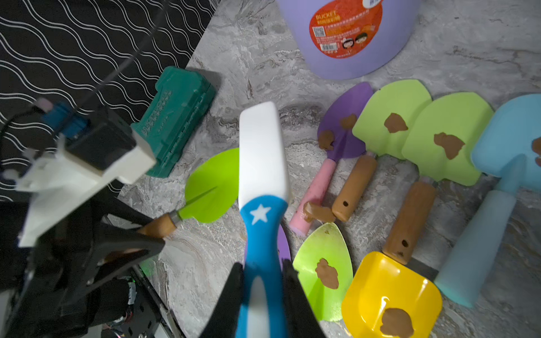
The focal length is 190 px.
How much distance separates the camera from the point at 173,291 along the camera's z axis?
33.3 centimetres

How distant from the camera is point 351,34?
221mm

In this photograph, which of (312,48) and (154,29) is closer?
(312,48)

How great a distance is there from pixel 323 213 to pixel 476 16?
0.31 m

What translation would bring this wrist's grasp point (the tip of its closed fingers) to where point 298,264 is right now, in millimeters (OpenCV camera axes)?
(41, 67, 147)

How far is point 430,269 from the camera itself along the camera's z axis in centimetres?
19.1

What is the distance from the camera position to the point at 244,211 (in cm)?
11.2

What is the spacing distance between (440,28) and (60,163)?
0.43m

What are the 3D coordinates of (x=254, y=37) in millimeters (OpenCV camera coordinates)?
(-19, -285, 452)

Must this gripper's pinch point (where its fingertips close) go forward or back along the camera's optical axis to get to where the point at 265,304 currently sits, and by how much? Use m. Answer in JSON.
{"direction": "back", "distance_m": 0.023}

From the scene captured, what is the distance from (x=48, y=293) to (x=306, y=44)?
1.099 feet

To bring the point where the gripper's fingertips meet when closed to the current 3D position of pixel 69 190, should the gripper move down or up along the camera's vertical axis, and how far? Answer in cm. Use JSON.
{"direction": "up", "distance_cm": 3.5}

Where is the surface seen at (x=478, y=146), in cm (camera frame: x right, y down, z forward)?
(22.0, -1.8, 19.2)

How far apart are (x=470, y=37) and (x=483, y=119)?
11.3cm

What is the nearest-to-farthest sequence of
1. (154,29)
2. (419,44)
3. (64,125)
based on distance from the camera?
(64,125) → (419,44) → (154,29)

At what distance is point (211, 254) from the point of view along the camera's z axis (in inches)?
12.59

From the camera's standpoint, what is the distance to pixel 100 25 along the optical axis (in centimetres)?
45.2

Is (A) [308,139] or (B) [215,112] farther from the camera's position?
(B) [215,112]

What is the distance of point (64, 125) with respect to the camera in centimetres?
11.7

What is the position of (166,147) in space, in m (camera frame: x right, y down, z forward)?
(-0.206, -0.036, 0.409)

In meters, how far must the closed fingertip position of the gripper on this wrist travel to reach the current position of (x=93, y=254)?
0.14

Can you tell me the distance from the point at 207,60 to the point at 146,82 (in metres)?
0.20

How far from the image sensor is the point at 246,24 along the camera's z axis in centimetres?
48.5

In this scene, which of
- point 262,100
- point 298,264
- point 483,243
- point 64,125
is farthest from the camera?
point 262,100

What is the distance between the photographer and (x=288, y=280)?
0.269 feet

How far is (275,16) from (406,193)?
0.44 meters

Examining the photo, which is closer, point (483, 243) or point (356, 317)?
point (483, 243)
